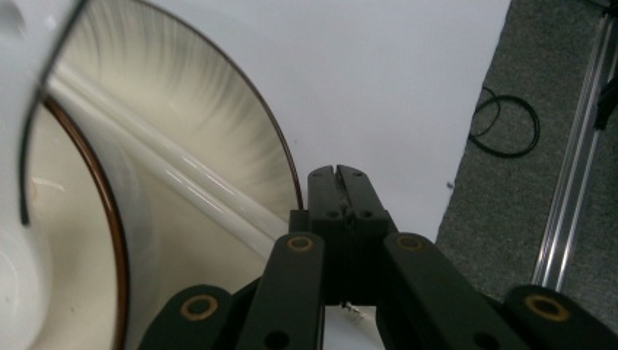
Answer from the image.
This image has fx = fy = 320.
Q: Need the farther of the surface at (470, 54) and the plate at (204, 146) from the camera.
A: The surface at (470, 54) is the more distant one.
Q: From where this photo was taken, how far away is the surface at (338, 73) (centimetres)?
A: I'd say 14.8 centimetres.
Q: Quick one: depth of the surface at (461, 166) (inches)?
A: I'd say 33.0 inches.
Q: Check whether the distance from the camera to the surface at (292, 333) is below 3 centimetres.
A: No
